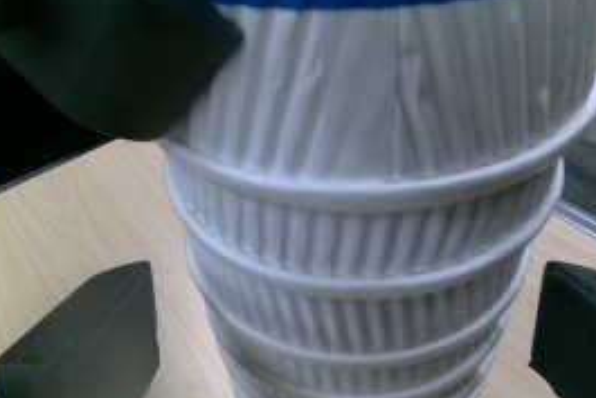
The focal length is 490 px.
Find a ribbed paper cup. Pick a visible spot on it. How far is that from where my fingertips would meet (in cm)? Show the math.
Where the fingertips would meet: at (340, 293), depth ~ 11.2 cm
Ribbed paper cup: at (392, 93), depth ~ 5.7 cm
Ahead = object depth - fingertip depth = 5.7 - 11.2 = -5.5 cm
Right of the fingertips ~ 0.2 cm
Down from the fingertips ~ -2.7 cm
Distance = sqrt(ahead**2 + right**2 + down**2) = sqrt((-5.5)**2 + 0.2**2 + (-2.7)**2) = 6.1 cm
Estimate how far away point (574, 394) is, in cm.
8.9
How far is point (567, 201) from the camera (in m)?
1.393
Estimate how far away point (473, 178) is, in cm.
6.6
